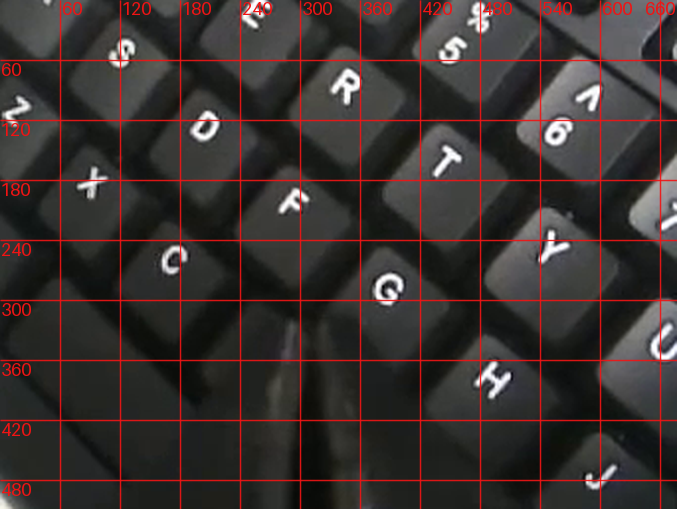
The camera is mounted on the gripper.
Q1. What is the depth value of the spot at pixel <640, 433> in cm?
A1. Relative to the camera, the spot at pixel <640, 433> sits at a depth of 13.6 cm.

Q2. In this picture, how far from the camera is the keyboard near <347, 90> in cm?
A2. Looking through the camera, the keyboard near <347, 90> is about 14.7 cm away.

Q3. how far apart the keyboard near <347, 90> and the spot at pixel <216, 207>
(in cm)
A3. The keyboard near <347, 90> and the spot at pixel <216, 207> sit about 2.8 cm from each other.

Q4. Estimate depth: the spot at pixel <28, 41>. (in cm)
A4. In this image, the depth of the spot at pixel <28, 41> is roughly 16.1 cm.

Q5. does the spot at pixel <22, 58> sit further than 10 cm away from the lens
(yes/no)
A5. Yes

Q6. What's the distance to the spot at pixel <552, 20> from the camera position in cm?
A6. From the lens, the spot at pixel <552, 20> is about 14.2 cm away.

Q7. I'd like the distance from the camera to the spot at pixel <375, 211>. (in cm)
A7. In this image, the depth of the spot at pixel <375, 211> is roughly 14.7 cm.

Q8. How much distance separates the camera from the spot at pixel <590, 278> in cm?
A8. In camera coordinates, the spot at pixel <590, 278> has a depth of 13.7 cm.

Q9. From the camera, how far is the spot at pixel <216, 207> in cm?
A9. The depth of the spot at pixel <216, 207> is 15.3 cm.

